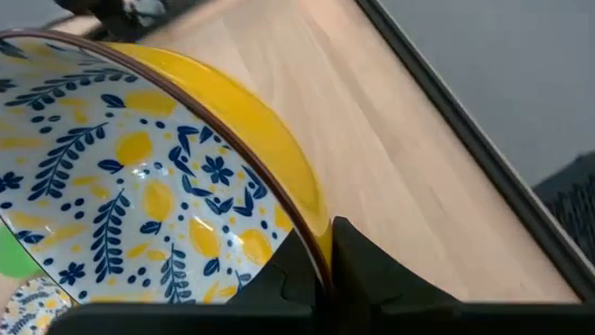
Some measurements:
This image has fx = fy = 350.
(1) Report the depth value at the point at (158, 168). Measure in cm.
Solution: 16.1 centimetres
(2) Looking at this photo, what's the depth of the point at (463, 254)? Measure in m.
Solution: 0.351 metres
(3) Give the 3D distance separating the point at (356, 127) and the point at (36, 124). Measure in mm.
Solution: 312 millimetres
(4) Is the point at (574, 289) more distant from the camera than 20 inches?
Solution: no
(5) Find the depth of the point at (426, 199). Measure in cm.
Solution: 36.7 centimetres
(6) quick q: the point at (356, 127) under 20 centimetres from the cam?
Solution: no
